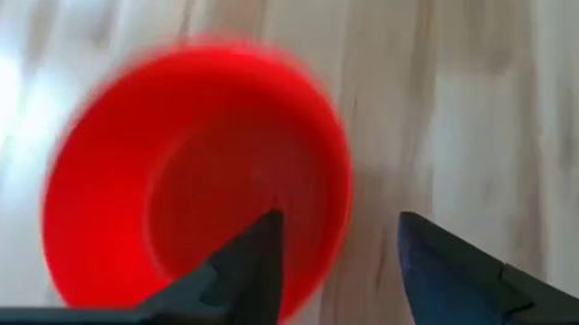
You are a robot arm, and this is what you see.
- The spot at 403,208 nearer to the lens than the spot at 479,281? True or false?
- False
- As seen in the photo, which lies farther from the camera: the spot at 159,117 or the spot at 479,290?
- The spot at 159,117
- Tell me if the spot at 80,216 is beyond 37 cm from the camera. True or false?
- False
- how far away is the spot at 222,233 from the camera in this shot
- 17.9 cm
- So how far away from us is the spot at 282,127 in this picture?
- 18.0 cm
